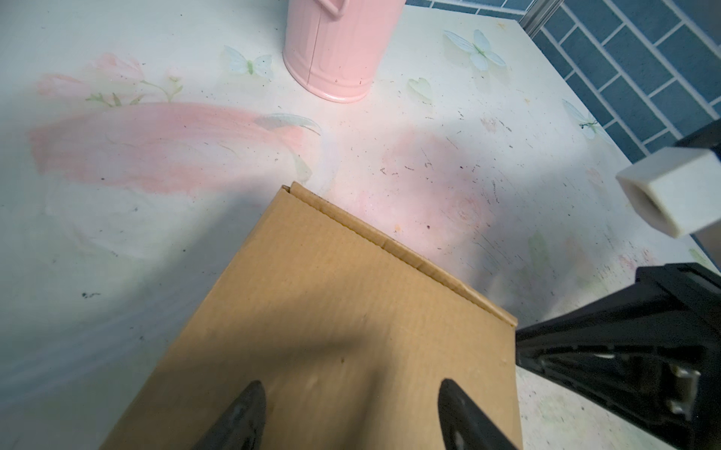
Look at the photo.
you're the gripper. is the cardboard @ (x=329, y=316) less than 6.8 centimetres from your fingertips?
Yes

